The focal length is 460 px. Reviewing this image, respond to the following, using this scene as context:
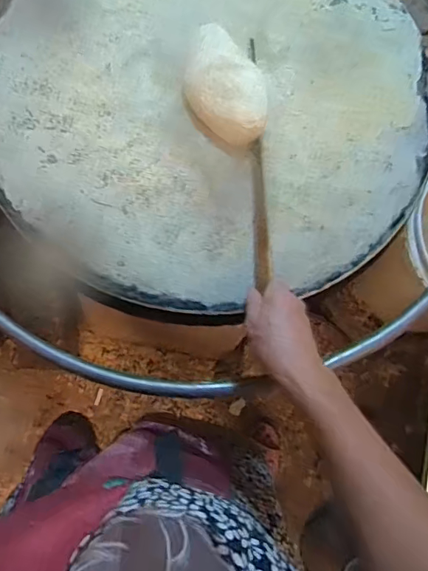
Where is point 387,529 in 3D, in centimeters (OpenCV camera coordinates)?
(13.1, 18.4, 40.8)

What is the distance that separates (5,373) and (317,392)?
1.107 meters

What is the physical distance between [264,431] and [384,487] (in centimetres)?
95.2

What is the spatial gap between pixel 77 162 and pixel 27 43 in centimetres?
20.4

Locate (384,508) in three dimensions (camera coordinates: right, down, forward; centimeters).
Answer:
(13.1, 17.1, 41.2)

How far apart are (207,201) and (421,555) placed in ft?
1.291

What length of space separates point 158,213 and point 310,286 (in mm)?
206

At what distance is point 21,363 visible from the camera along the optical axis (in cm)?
132.0

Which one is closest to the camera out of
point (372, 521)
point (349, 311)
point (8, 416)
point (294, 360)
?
point (372, 521)

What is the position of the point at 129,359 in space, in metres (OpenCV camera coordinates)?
(-0.253, 0.204, 1.377)

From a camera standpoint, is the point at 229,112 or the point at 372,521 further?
the point at 229,112

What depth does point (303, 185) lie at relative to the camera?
60.3 centimetres

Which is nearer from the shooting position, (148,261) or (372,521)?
(372,521)

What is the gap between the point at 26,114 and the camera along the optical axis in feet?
1.902

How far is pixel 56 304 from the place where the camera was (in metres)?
1.222

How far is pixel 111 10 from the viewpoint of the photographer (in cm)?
61.8

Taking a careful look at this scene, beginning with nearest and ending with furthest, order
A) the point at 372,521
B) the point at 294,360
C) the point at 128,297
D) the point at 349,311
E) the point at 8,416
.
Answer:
1. the point at 372,521
2. the point at 294,360
3. the point at 128,297
4. the point at 349,311
5. the point at 8,416

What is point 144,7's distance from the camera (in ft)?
2.043

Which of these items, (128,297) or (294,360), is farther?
(128,297)

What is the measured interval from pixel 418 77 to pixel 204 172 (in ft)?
1.135

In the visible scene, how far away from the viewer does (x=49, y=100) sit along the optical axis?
1.921ft

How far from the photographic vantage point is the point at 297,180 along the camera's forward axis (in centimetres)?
60.2

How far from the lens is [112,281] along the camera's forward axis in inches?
21.93
